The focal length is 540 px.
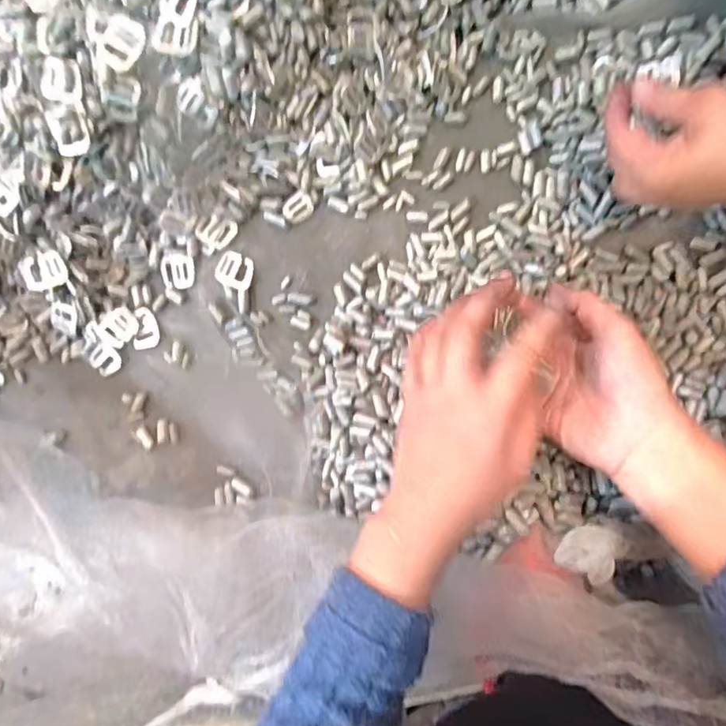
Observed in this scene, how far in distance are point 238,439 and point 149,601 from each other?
136mm

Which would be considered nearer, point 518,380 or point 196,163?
point 518,380

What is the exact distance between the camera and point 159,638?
408mm

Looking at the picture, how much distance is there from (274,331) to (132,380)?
143 mm

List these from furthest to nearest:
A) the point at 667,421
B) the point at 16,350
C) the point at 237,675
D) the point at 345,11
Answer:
the point at 16,350
the point at 237,675
the point at 345,11
the point at 667,421

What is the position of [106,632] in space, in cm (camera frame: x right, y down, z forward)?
(-17.6, 18.5, 39.3)

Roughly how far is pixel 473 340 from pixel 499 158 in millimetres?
224

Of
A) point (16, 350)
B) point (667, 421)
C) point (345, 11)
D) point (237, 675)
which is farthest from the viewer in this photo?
point (16, 350)

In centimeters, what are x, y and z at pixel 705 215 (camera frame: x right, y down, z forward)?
(27.5, -11.9, 41.8)

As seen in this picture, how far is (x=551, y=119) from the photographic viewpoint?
429 mm

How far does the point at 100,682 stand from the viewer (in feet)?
1.65

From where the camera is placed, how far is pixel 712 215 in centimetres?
41.6

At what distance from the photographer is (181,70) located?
0.39 meters

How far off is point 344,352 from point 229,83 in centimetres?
21.9

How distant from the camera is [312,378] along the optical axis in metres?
0.46

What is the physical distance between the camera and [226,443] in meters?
0.48

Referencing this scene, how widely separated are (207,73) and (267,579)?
37.1cm

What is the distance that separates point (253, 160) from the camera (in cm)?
44.8

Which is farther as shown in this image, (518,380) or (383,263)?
(383,263)

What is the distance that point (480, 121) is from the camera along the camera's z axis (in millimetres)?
442

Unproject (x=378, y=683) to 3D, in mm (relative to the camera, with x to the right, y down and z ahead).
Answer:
(8, 159, 279)

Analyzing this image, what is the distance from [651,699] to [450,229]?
13.73 inches
